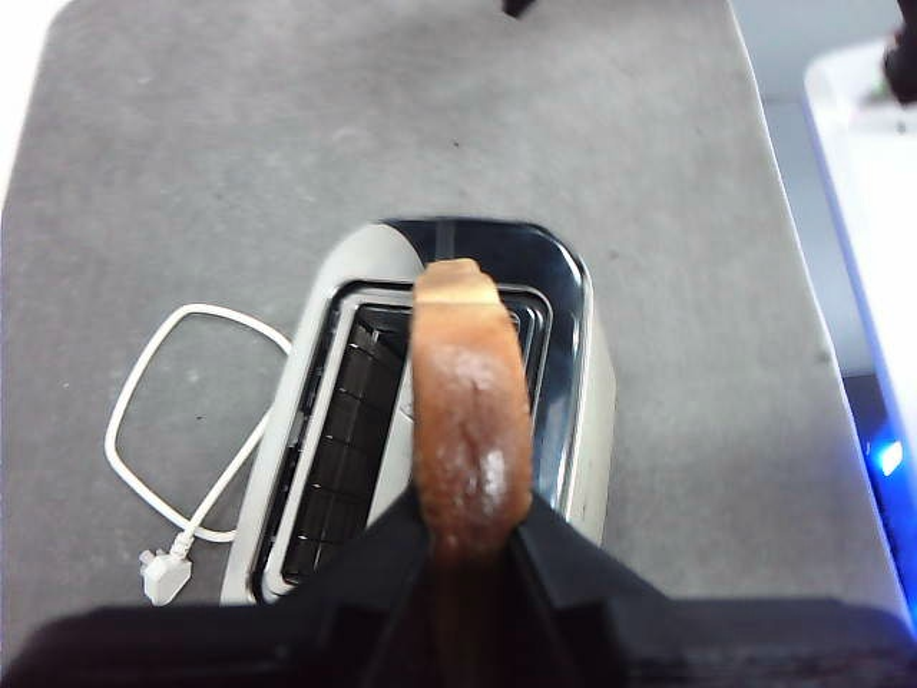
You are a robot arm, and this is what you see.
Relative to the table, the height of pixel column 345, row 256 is 7.1 in.
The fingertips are 13.5 in off the table.
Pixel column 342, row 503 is 5.6 in above the table.
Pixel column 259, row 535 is 7.2 in above the table.
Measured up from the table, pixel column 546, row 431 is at 7.2 in.
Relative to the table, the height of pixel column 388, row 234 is 7.0 in.
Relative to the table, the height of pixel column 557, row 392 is 7.2 in.
